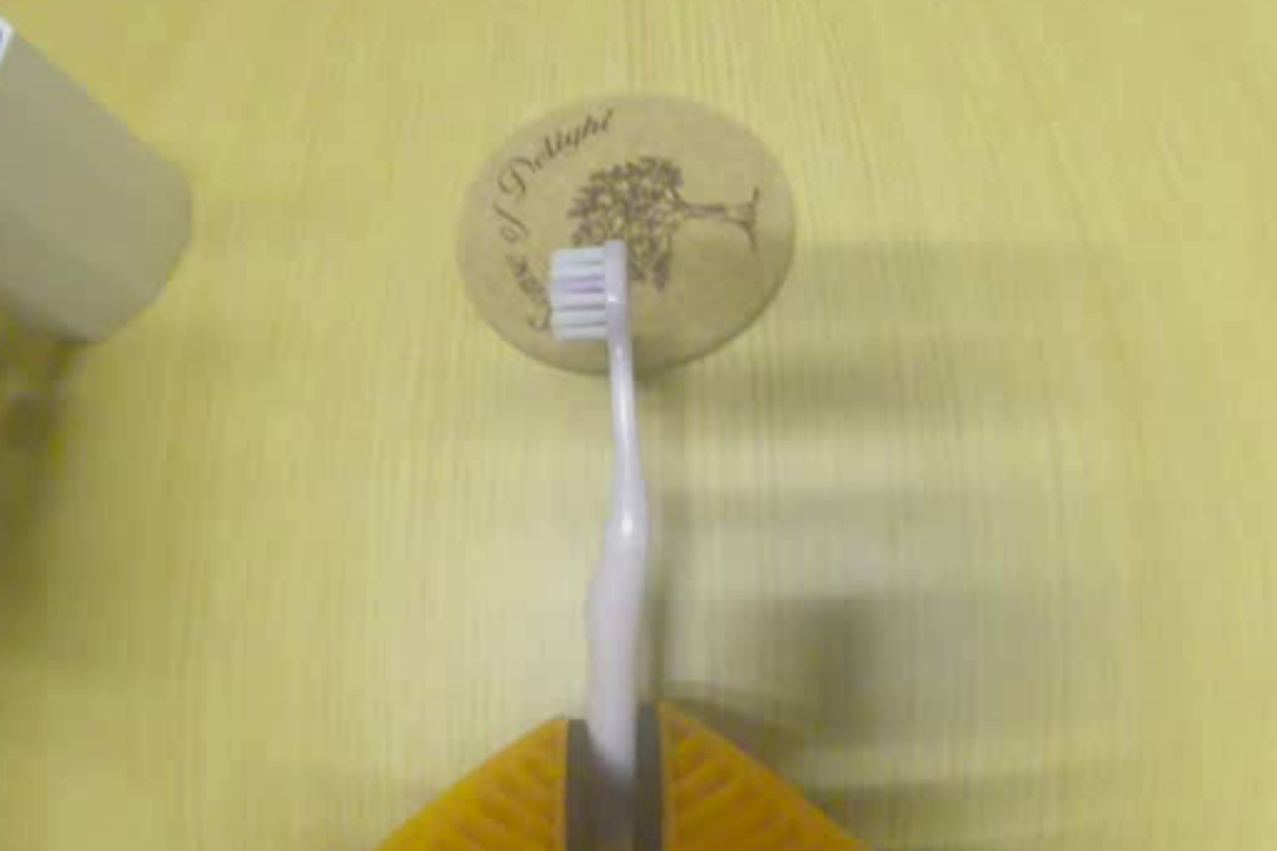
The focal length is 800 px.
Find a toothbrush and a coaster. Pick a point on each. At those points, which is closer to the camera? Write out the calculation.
Toothbrush: at (588, 272), depth ≈ 15.7 cm
Coaster: at (633, 165), depth ≈ 21.8 cm
Comparison: 15.7 < 21.8
Closer: toothbrush
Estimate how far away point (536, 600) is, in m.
0.19
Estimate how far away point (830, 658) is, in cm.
17.1
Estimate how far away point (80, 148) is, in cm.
18.4
